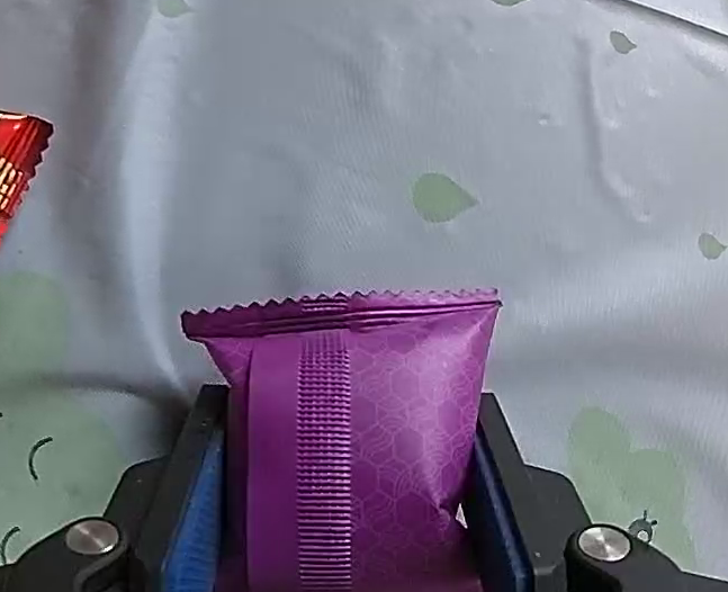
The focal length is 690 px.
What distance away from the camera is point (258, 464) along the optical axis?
0.097 metres

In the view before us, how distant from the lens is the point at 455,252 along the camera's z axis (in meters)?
0.143

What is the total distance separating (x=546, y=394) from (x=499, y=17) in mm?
94

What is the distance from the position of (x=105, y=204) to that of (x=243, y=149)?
0.031m

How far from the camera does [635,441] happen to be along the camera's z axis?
5.54 inches

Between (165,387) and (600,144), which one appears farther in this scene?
(600,144)

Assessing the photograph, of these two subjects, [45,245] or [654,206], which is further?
[654,206]

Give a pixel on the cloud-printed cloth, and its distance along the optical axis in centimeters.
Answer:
(464, 5), 16.1 centimeters

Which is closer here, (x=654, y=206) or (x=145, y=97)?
(x=145, y=97)

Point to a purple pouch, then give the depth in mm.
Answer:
[362, 455], 99 mm

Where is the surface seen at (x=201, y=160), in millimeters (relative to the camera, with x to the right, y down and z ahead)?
(-33, -27, 136)

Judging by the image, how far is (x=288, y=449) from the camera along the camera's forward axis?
9.8 cm

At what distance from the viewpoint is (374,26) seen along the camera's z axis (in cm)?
15.3

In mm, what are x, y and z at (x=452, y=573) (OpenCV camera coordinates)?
(13, 41, 96)

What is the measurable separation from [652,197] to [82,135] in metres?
0.132

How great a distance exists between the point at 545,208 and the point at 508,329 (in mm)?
30

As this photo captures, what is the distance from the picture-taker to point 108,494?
0.116 m

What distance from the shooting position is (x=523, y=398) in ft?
0.452

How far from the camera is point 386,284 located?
0.138m
